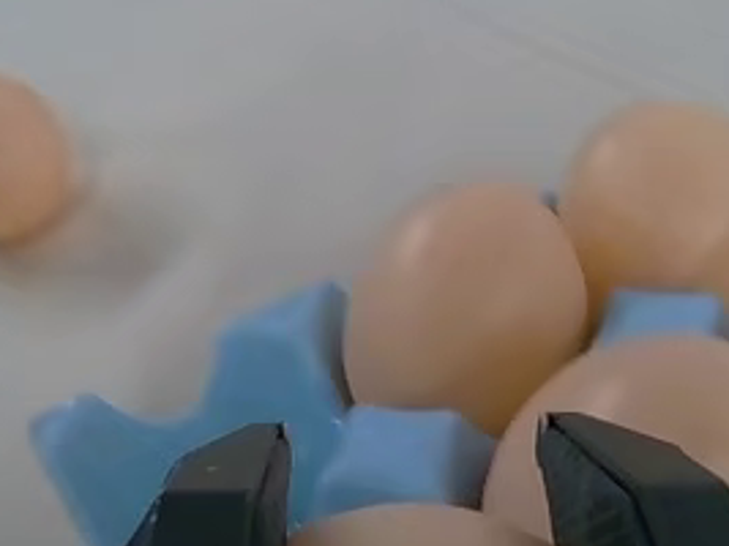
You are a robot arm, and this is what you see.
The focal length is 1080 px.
Which of the two, point (626, 544) or point (121, 323), is further from the camera? Answer: point (121, 323)
Distance of point (361, 440) from the lens? Answer in mm. Roughly is fine. Digits only. Answer: 158
How much is the distance from point (107, 170) to point (121, 323)? Answer in mm. Roughly is fine. Digits only. Answer: 74
